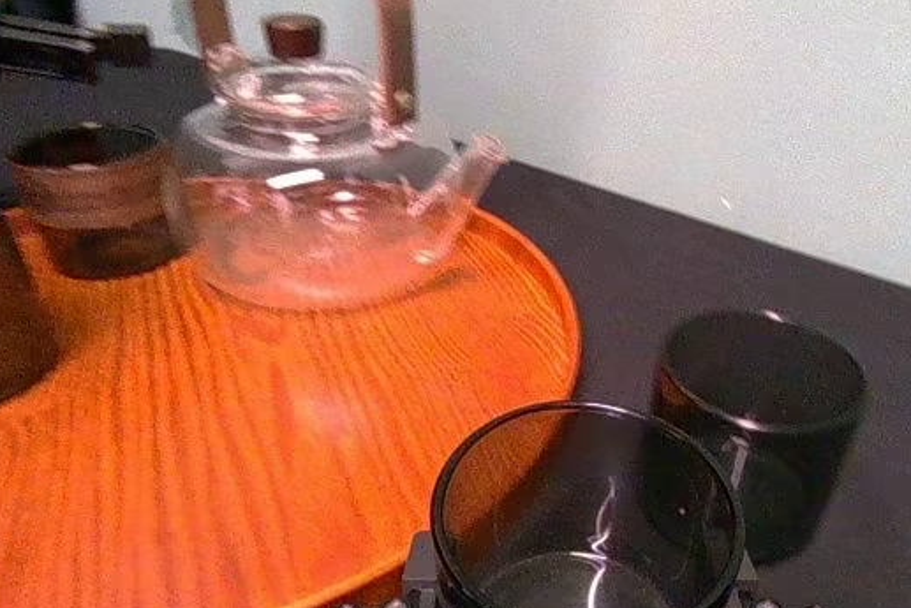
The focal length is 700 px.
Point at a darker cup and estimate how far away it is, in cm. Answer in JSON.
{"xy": [769, 395], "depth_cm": 25.5}
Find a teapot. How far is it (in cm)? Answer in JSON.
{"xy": [326, 194], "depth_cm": 30.1}
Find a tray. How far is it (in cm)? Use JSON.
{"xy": [221, 466], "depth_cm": 24.3}
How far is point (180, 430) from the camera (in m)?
0.259
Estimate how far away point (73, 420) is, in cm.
26.0
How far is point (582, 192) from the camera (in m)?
0.482
